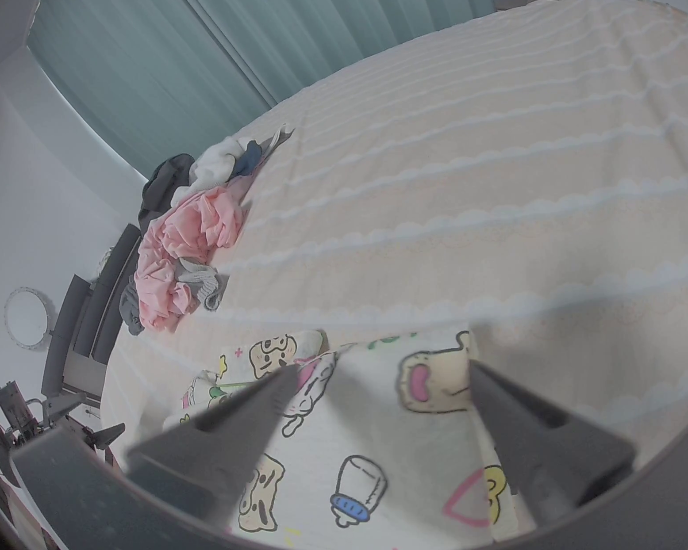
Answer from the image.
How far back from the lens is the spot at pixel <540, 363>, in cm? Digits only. 10.3
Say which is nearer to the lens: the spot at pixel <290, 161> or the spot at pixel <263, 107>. spot at pixel <290, 161>
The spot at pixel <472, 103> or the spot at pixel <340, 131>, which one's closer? spot at pixel <472, 103>
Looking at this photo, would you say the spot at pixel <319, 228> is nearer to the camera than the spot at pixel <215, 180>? Yes
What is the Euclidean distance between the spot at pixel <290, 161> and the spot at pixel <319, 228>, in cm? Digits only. 24.4
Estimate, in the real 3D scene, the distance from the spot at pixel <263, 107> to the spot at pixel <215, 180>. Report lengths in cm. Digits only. 118.8
